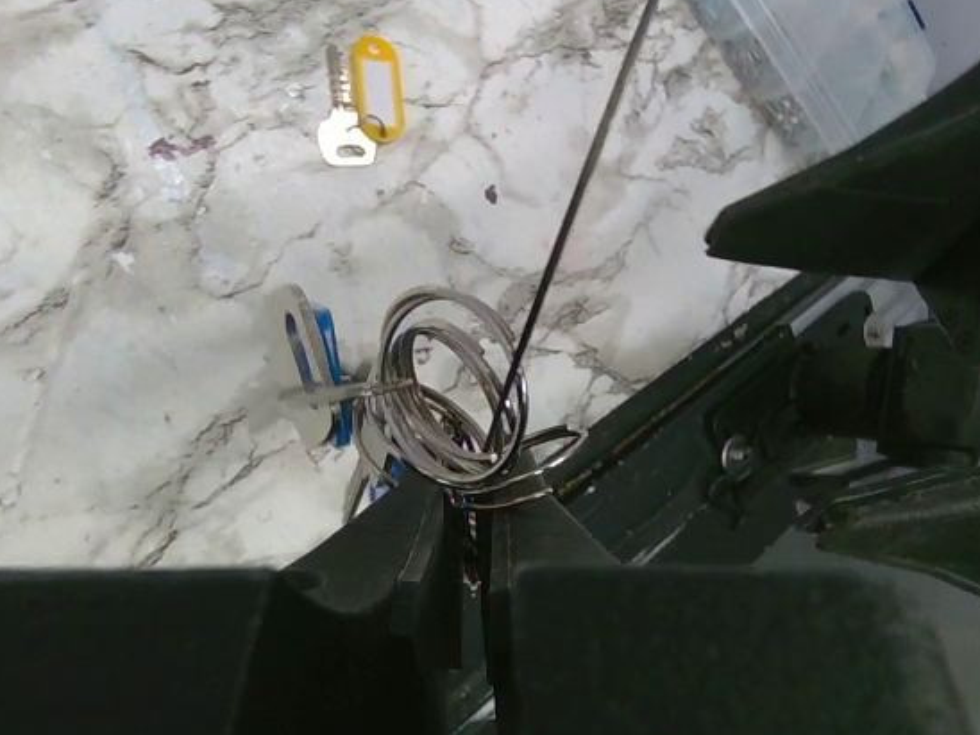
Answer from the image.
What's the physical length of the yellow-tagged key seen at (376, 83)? 4.9 centimetres
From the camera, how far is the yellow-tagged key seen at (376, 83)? 32.1 centimetres
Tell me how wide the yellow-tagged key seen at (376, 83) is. 2.3 centimetres
